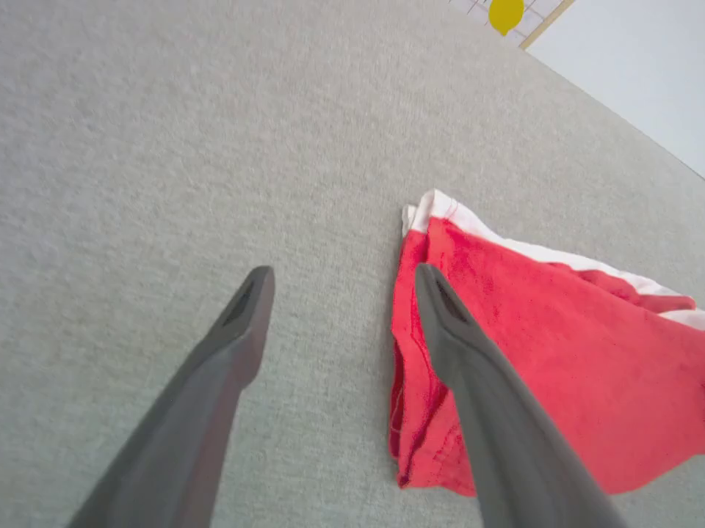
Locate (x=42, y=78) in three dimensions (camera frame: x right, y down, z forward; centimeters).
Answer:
(-14.1, -8.4, 14.9)

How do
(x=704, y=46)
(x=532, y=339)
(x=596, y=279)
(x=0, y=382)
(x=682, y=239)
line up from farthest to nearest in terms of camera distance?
(x=704, y=46)
(x=682, y=239)
(x=596, y=279)
(x=532, y=339)
(x=0, y=382)

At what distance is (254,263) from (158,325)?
0.158ft

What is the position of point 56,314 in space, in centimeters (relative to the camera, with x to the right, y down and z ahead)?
(-11.5, 2.0, 13.2)

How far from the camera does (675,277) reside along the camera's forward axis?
13.31 inches

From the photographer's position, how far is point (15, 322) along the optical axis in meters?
0.126

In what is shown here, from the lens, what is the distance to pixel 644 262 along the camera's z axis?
0.316 metres

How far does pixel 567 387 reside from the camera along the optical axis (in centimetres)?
21.5

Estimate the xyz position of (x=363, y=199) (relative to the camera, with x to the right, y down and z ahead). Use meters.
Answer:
(0.006, -0.037, 0.203)

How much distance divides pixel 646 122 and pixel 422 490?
131.8cm

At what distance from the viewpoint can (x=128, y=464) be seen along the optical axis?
0.053 m

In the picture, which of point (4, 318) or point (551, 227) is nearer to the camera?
point (4, 318)

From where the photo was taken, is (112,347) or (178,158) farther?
(178,158)

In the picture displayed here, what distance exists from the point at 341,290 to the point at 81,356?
0.113m

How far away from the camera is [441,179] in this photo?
0.233m

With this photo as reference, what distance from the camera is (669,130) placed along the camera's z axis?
1.086 meters

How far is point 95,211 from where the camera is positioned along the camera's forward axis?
146 mm

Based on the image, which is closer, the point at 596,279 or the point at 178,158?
the point at 178,158

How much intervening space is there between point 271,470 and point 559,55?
1.166m

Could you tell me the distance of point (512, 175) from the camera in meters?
0.267

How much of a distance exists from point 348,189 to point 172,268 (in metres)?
0.099

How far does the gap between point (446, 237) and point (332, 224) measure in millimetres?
69

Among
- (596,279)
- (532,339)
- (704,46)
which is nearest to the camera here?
(532,339)
